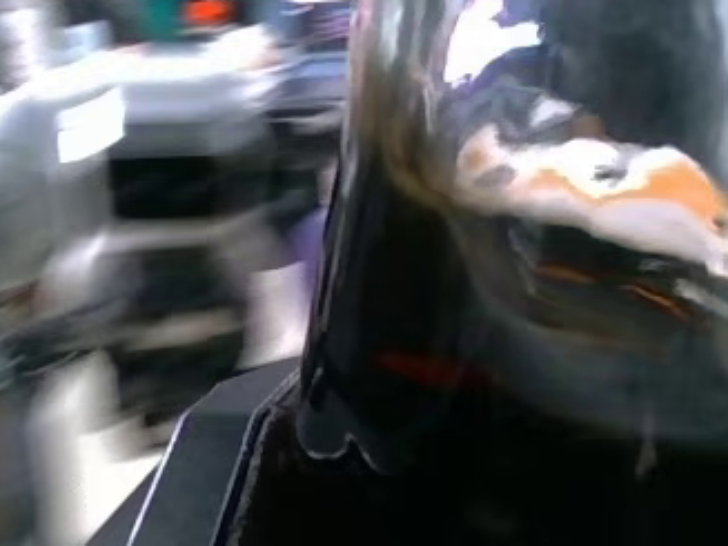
**Please tell me the depth of point 266,527 as seen from the camera. [inches]**
Looks like 2.7 inches.

**I need to know if point 145,489 is closer than 1.2 inches to the camera. Write 1 for yes and 0 for no.**
0

**what depth is point 317,424 at
[inches]**
The depth is 2.8 inches.

**what depth is point 148,533 at
[inches]**
It's roughly 2.6 inches from the lens.

